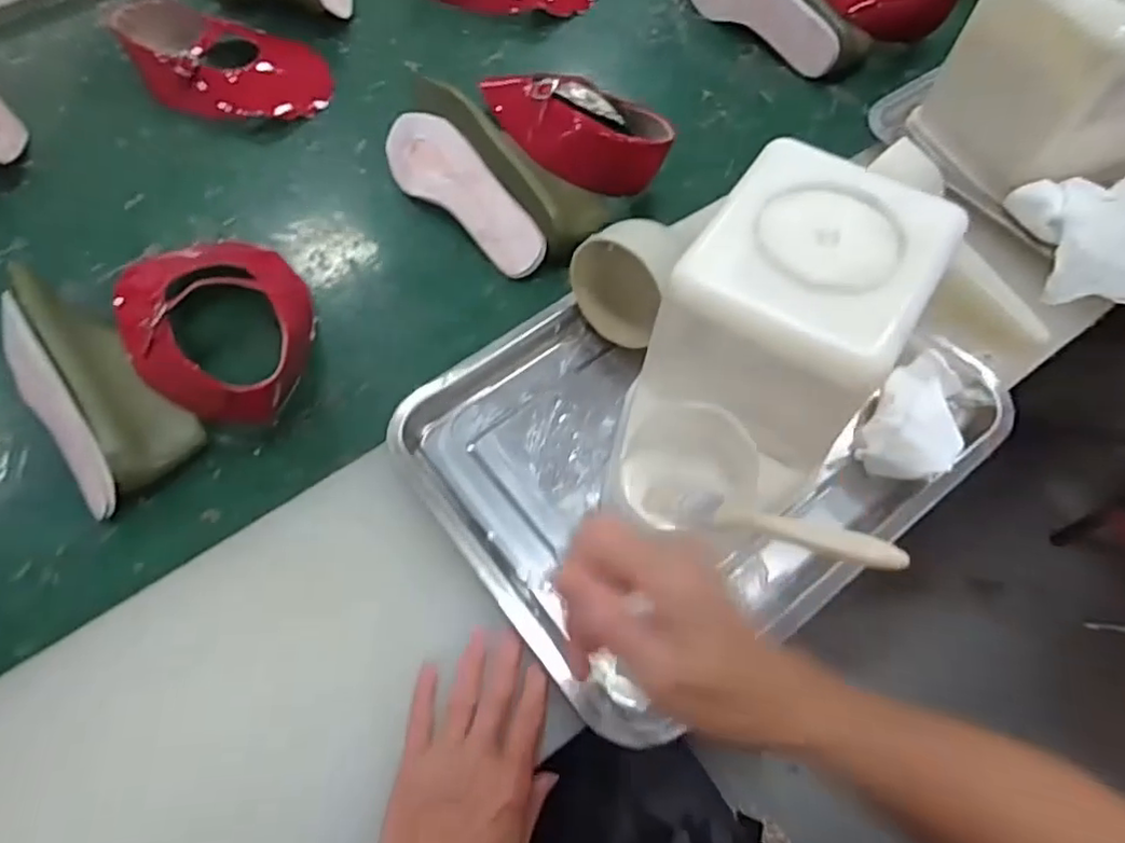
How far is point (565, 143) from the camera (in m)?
0.638
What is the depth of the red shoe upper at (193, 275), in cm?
59.2
